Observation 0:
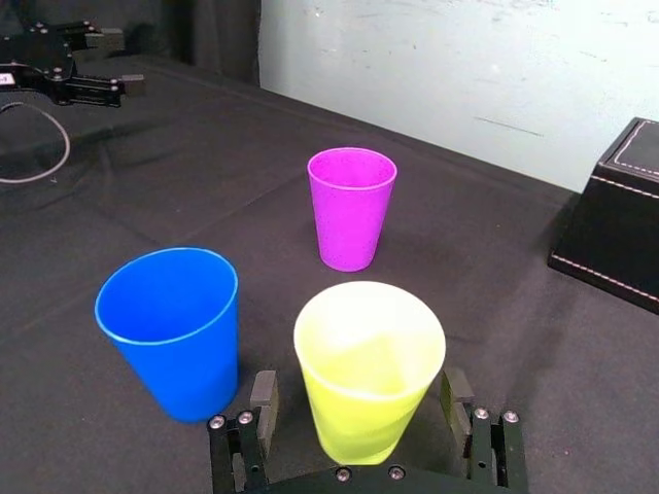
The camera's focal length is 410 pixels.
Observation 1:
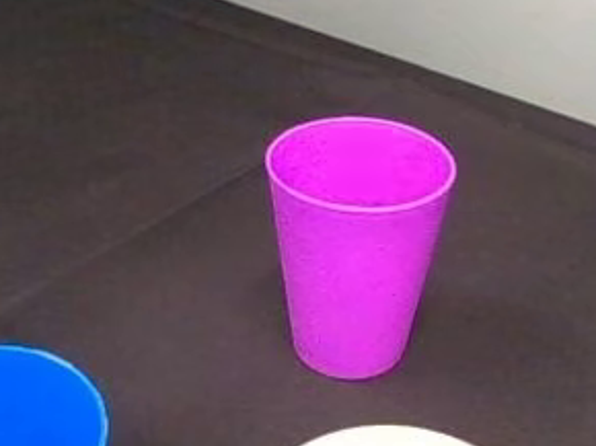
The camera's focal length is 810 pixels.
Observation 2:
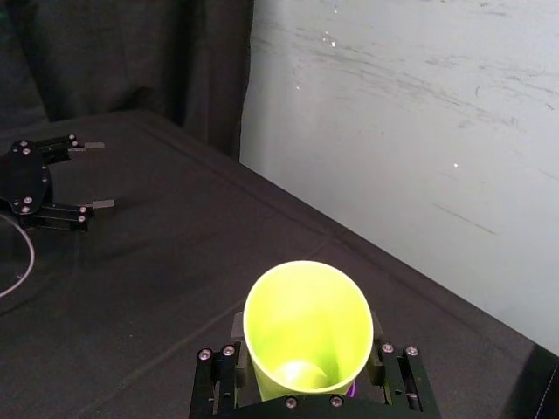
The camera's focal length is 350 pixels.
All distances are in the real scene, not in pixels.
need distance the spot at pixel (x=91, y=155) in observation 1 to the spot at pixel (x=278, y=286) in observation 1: 6.0 inches.
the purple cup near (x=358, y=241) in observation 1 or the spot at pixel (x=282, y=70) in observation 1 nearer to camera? The purple cup near (x=358, y=241) in observation 1.
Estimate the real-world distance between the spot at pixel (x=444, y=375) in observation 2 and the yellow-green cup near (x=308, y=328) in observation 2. 8.4 inches.
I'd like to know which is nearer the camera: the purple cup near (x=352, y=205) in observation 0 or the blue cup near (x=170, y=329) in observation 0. The blue cup.
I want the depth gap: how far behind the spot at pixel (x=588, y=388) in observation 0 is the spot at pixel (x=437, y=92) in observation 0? 19.7 inches.
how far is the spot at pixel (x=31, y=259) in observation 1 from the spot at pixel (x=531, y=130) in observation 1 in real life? 11.2 inches.
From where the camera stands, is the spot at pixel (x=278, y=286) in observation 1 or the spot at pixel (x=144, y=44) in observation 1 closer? The spot at pixel (x=278, y=286) in observation 1.
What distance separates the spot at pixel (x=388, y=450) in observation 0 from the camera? 8.0 inches.
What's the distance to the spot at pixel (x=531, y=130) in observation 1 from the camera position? 18.6 inches.
